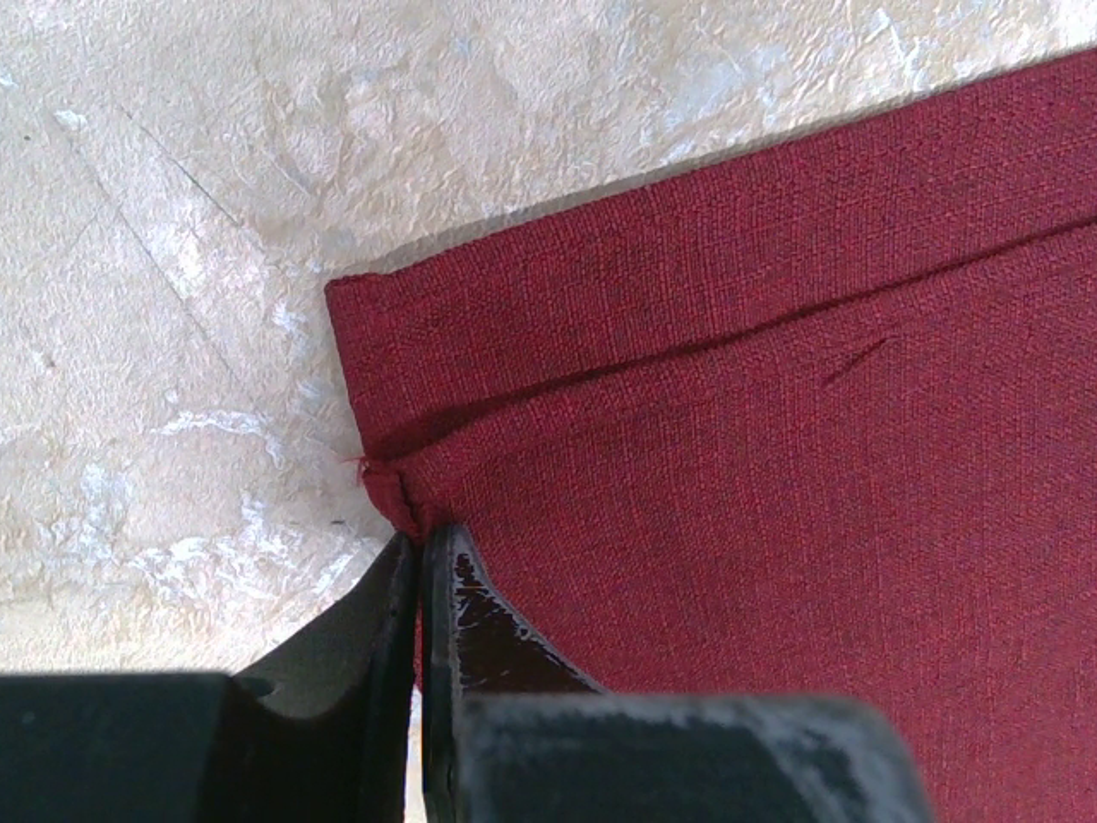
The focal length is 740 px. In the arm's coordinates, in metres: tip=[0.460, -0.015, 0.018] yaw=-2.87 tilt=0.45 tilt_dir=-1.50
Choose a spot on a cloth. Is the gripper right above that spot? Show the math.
Cloth: pixel (780, 395)
Going straight down, the gripper lands at: (433, 538)
Error right in the image ≈ 0.068 m
Error up in the image ≈ 0.030 m
Image right, in the arm's axes = (cos(yaw), sin(yaw)) = (cos(-2.87), sin(-2.87)) = (-0.963, -0.268)
Image up, in the arm's axes = (-sin(yaw), cos(yaw)) = (0.268, -0.963)
Move = error right * image right + error up * image up = 0.068 * (-0.963, -0.268) + 0.030 * (0.268, -0.963) = (-0.057, -0.047) m
Goal = tip + move = (0.460, -0.015) + (-0.057, -0.047) = (0.403, -0.062) m
Length of the move = sqrt((-0.057)^2 + (-0.047)^2) = 0.074 m
Lined up (within 0.02 m)? 0.074 >= 0.02, so no
